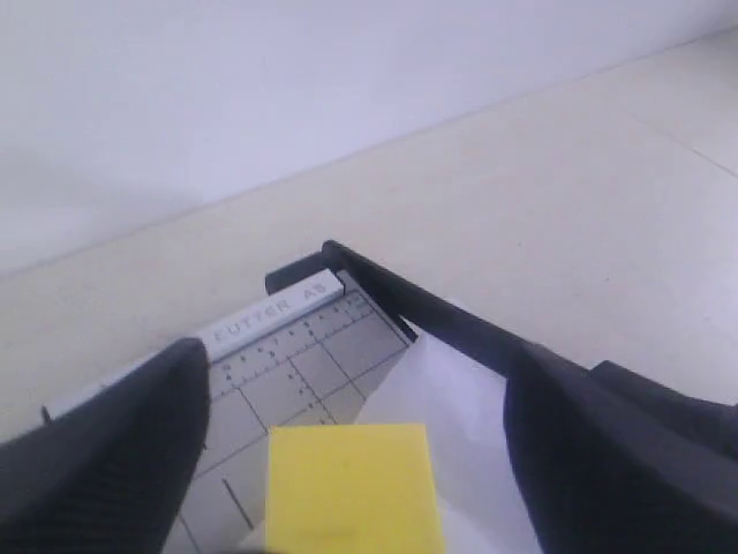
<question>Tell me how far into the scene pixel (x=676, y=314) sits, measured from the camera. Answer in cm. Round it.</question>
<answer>39</answer>
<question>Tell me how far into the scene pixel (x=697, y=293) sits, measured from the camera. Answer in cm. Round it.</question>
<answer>41</answer>
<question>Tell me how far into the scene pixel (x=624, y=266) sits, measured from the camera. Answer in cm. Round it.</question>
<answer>42</answer>
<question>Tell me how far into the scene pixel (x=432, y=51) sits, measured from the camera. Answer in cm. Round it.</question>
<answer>47</answer>
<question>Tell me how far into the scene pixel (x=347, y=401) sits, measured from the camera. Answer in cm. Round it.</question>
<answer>29</answer>
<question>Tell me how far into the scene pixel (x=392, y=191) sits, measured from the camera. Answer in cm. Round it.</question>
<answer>47</answer>
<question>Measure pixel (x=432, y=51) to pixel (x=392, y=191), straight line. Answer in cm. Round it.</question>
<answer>12</answer>
